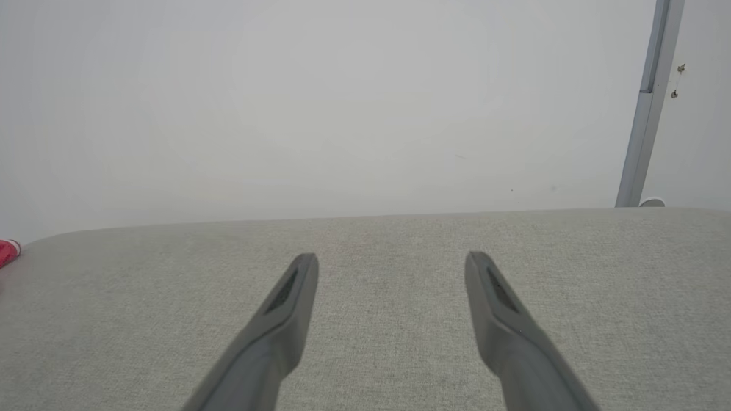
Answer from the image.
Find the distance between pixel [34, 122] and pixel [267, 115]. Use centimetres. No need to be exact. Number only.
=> 44
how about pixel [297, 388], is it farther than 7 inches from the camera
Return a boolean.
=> true
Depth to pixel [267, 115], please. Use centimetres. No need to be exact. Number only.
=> 59
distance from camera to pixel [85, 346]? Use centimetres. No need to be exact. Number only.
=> 33
